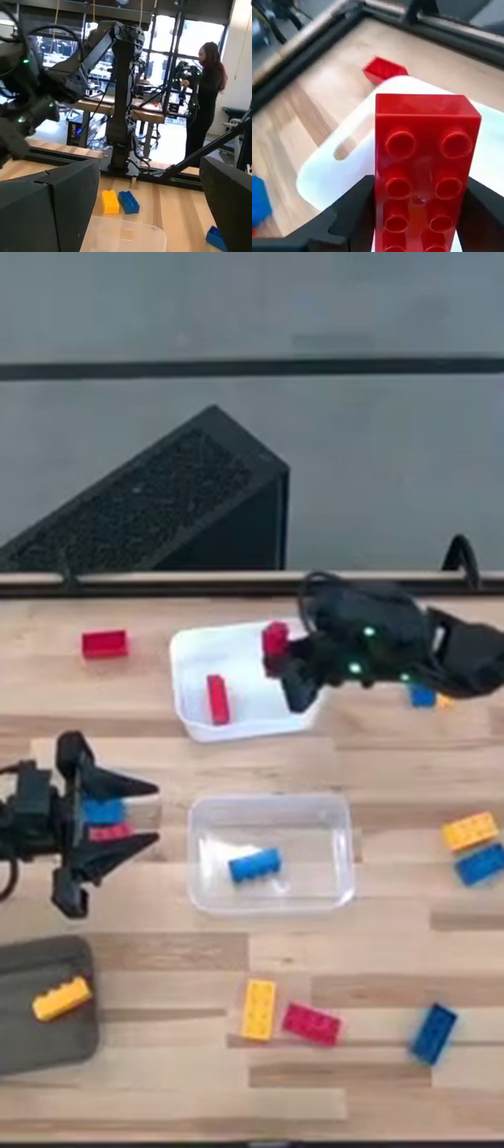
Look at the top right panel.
whats the distance to the red block at (x=426, y=157) from the gripper fingers
Roughly is fine. Tell me briefly. roughly 3 centimeters
